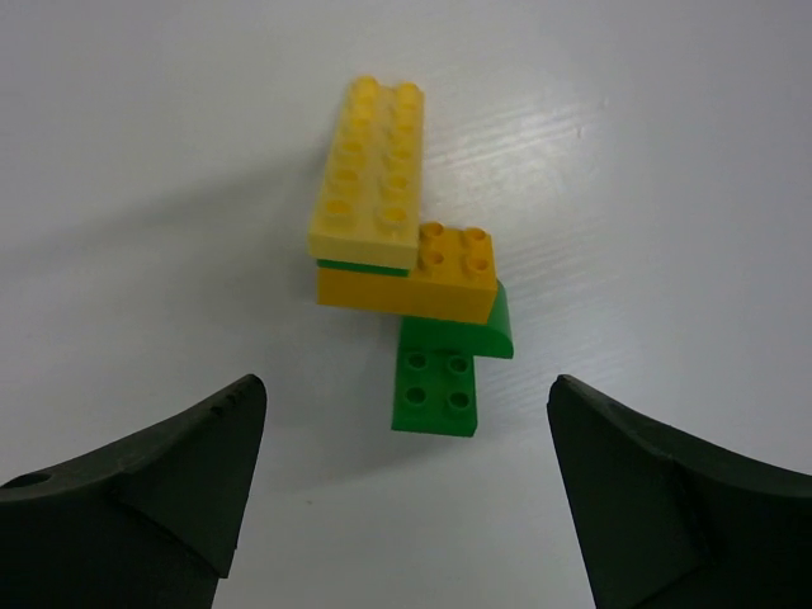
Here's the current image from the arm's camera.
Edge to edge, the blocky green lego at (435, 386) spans 3 cm.
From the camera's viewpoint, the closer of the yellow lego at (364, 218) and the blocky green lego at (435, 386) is the yellow lego.
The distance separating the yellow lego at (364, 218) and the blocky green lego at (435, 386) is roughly 7 cm.
